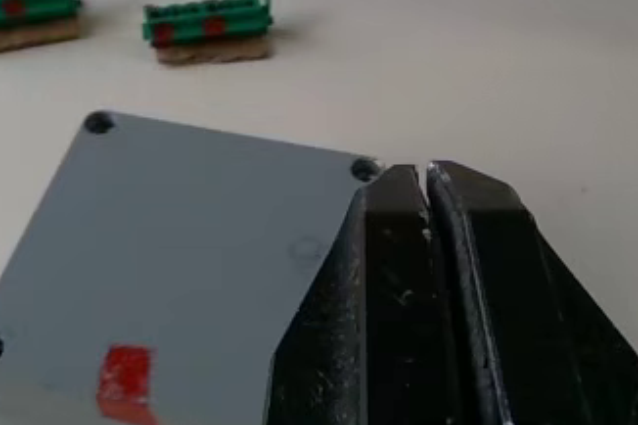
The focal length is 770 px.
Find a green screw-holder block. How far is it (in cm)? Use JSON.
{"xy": [182, 24], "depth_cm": 28.0}
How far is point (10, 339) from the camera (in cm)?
14.9
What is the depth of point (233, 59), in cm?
28.7
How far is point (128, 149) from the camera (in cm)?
18.1
